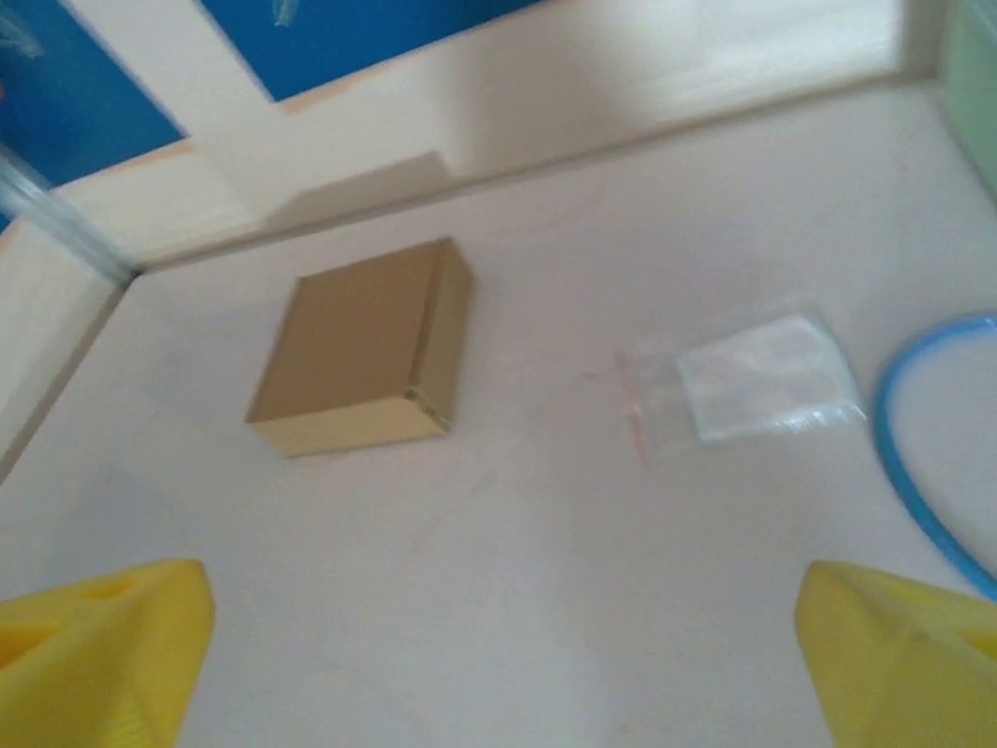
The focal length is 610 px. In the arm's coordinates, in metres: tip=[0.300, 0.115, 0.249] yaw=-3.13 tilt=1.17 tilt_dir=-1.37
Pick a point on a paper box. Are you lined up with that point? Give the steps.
Paper box: pixel (359, 346)
Going straight down, the gripper lands: below the picture
Gap right in the picture ≈ -0.197 m
Gap up in the picture ≈ 0.261 m
Picture right, in the arm's axes = (cos(yaw), sin(yaw)) = (cos(-3.13), sin(-3.13)) = (-1.000, -0.012)
Picture up, in the arm's axes = (-sin(yaw), cos(yaw)) = (0.012, -1.000)
Move = gap right * picture right + gap up * picture up = -0.197 * (-1.000, -0.012) + 0.261 * (0.012, -1.000) = (0.200, -0.259) m
Goal = tip + move = (0.300, 0.115) + (0.200, -0.259) = (0.500, -0.144) m
Length of the move = sqrt(0.200^2 + (-0.259)^2) = 0.327 m
Lined up (within 0.02 m)? 0.327 >= 0.02, so no
